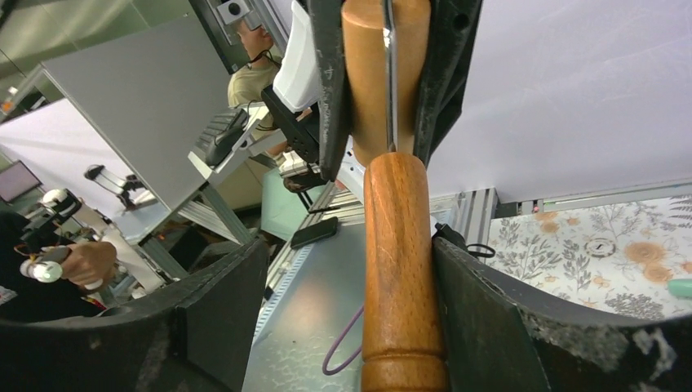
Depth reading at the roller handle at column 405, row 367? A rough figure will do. 104 mm
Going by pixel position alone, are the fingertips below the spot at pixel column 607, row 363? no
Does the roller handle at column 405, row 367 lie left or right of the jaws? right
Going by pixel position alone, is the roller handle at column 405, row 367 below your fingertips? yes
